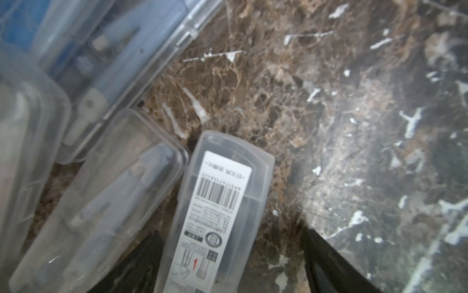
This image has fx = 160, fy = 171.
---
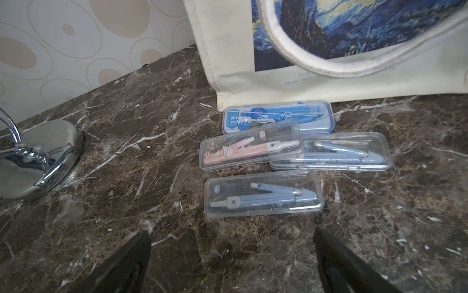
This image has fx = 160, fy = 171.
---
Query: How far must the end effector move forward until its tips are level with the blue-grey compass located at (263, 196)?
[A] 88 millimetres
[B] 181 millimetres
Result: A
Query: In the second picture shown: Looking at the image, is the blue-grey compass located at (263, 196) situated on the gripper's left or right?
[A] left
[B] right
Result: B
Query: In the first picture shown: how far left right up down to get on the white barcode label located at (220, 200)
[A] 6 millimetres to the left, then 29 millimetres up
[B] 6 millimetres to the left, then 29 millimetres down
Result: A
